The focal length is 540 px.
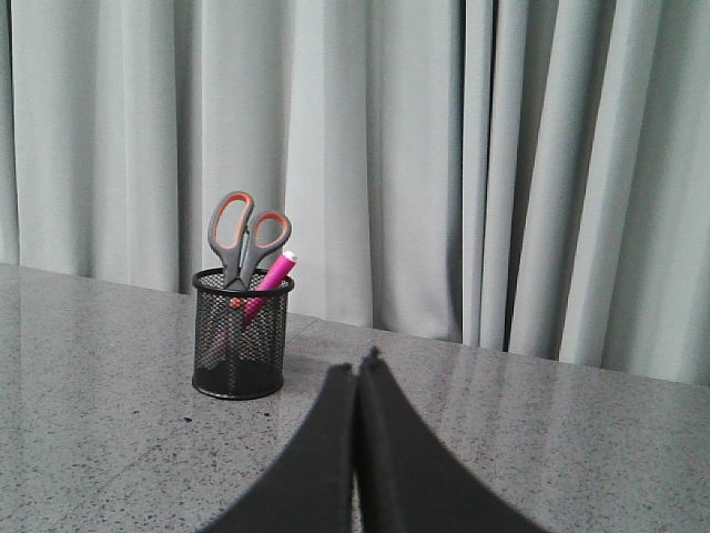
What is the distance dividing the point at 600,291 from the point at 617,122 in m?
0.191

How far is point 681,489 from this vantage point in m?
0.396

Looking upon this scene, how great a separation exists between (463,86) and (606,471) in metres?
0.447

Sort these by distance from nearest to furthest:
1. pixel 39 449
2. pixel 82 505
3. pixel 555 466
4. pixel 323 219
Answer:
pixel 82 505
pixel 39 449
pixel 555 466
pixel 323 219

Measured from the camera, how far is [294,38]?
67.7cm

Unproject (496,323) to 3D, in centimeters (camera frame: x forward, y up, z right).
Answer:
(67.0, -8.4, 16.9)

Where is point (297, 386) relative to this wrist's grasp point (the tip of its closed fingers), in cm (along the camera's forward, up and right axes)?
(39.0, -9.1, -5.8)

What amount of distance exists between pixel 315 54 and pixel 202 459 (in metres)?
0.475

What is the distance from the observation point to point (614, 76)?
58.5 centimetres

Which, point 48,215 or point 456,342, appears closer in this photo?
point 456,342

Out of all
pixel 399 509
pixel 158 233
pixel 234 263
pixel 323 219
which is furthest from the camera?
pixel 158 233

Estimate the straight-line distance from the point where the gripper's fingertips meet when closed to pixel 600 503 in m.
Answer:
0.329

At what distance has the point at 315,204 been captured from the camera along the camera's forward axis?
0.690m

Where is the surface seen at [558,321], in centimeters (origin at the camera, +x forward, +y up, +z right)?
(67.9, -8.3, 24.8)

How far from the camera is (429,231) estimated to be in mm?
697

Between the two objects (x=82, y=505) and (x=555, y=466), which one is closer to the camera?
(x=82, y=505)

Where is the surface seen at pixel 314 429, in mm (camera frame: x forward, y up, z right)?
(85, -27, -7)

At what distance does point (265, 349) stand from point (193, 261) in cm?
35.1

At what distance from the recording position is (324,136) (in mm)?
664

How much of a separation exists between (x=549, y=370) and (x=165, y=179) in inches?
21.64

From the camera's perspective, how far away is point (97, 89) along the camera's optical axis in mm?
796

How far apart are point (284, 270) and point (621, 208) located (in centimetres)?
39.0

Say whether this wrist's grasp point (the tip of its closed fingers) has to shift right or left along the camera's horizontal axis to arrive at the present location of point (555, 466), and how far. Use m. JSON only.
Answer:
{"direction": "right", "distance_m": 0.146}

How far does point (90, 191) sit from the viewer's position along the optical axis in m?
0.818

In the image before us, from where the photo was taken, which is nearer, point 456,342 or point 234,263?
point 234,263

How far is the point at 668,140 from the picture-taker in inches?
23.90

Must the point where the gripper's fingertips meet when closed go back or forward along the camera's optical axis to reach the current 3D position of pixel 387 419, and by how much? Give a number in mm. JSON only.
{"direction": "back", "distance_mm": 30}
